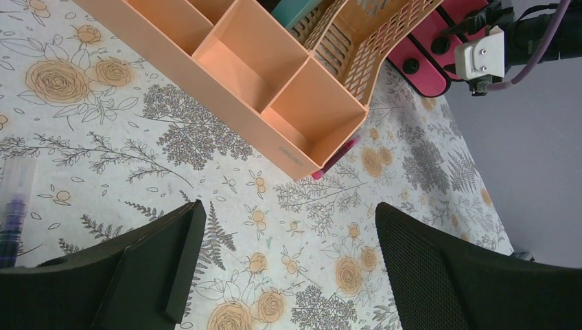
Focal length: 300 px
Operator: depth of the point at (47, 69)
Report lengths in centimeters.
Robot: Looks like 22.7 centimeters.
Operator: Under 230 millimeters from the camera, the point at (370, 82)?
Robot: no
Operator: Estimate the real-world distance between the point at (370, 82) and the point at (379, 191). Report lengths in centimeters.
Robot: 15.6 centimeters
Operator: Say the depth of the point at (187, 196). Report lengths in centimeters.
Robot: Somewhere near 25.6 centimeters.
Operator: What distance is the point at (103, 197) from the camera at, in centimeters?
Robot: That's 21.9 centimeters.
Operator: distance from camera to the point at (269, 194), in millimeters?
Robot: About 308 millimeters from the camera.
